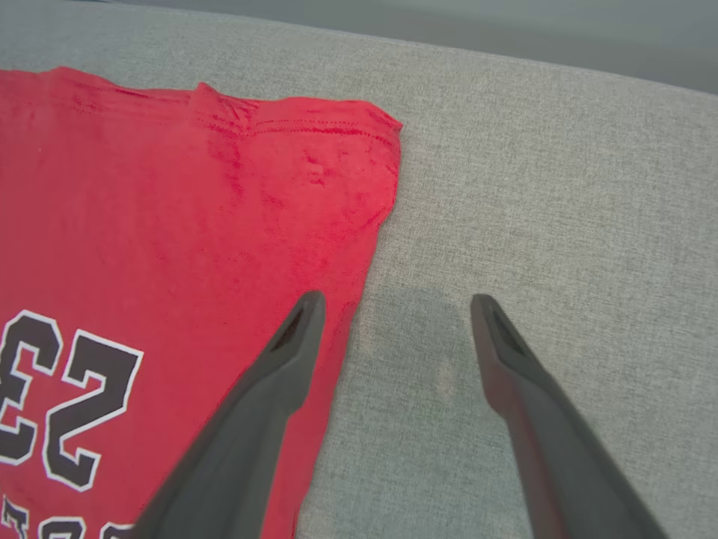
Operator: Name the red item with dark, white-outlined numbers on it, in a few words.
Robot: A red garment, likely a shirt
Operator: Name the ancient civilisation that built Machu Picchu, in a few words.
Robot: The Inca
Operator: Between the point at column 273, row 126 and the point at column 397, row 335, what's the distance in inches? No need to be exact. Tell me briefly.
Robot: They're about 5 in apart.
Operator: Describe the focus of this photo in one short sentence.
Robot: The fabric is fairly sharp, while the gripper fingers in the foreground are blurry.
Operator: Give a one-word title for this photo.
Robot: Gripper
Operator: How far is the point at column 265, row 401 from me, looking through this camera in inches? No need to be exact. Tell me briefly.
Robot: The point at column 265, row 401 sits about 3 in away.
Operator: how far between the point at column 386, row 173 and the grey worktop seen at column 615, row 225
(Unit: inches) No need to be exact. Tell me briefly.
Robot: They're about 5 in apart.
Operator: Find the distance between the grey worktop seen at column 615, row 225 and the camera. (Unit: inches) No need to be exact. Tell me briefly.
Robot: Roughly 7 in.
